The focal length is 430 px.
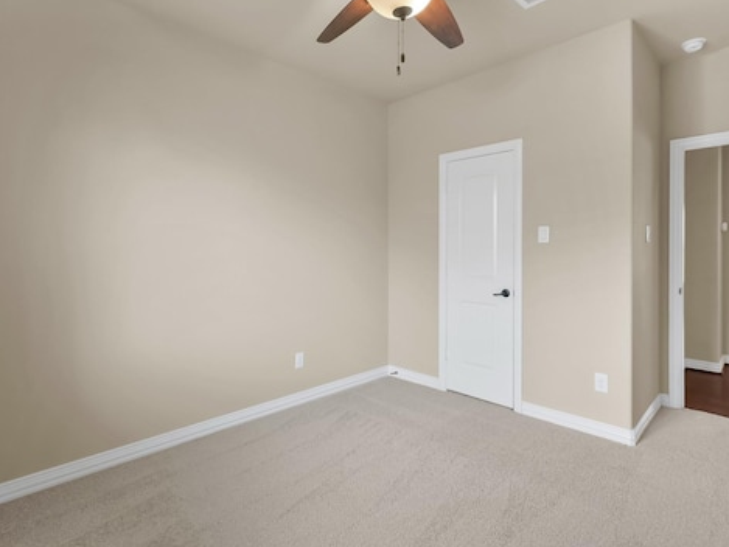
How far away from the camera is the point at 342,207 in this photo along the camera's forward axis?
12.3 ft

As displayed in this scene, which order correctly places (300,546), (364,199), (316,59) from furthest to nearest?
(364,199)
(316,59)
(300,546)

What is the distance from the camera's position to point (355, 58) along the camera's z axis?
313cm

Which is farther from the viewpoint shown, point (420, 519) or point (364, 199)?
point (364, 199)

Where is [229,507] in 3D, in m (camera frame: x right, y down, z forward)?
(-0.66, 1.14, 2.15)

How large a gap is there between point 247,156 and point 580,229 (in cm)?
242

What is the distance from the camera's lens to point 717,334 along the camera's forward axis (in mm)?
4144

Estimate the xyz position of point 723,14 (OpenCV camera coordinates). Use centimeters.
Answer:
(218, -157, 247)

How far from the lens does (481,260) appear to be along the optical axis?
11.5 feet

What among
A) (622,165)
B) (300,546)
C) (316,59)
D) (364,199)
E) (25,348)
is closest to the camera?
(300,546)

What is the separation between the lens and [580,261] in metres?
2.92

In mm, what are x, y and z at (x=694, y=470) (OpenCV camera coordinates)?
(1857, 1100, 2409)

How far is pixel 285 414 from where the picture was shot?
3274mm

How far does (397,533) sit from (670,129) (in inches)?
133

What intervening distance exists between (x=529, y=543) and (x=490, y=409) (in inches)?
59.4

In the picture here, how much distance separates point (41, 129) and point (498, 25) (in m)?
2.73

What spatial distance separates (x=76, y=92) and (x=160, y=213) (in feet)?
2.55

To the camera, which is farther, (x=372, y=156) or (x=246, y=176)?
(x=372, y=156)

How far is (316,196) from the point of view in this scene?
140 inches

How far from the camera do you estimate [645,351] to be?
3.02 m

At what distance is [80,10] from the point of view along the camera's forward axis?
7.64ft

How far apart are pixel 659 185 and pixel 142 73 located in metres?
3.73

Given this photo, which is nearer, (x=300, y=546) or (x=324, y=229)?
(x=300, y=546)
